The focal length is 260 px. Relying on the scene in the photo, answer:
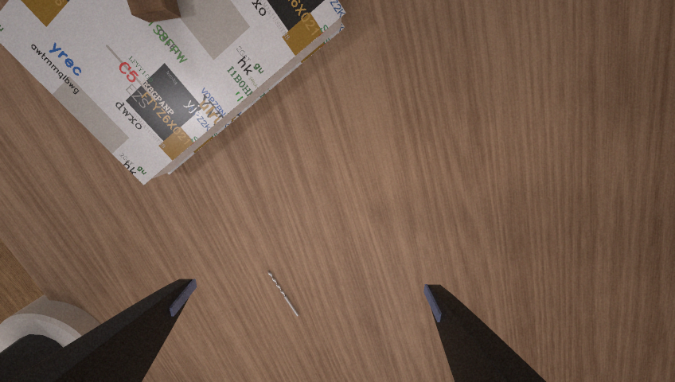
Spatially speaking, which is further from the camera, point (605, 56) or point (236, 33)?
point (605, 56)

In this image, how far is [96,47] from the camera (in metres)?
0.157

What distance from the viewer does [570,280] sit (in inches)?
9.59

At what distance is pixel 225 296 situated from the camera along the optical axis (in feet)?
0.824

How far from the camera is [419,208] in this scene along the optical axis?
221mm

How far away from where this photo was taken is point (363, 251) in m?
0.235

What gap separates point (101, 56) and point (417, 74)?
20.5cm

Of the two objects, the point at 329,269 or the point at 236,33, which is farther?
the point at 329,269

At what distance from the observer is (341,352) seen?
0.895 feet

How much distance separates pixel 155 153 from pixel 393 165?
173mm

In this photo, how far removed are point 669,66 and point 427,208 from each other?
0.196 metres

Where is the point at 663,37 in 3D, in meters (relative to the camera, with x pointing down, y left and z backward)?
(-0.107, -0.227, -0.180)

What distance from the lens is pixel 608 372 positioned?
0.918ft

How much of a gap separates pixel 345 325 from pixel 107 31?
293 millimetres

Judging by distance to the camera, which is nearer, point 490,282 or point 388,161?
point 388,161

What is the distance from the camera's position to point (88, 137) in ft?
0.669

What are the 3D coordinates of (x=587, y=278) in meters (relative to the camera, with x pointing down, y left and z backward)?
(0.083, -0.235, -0.243)
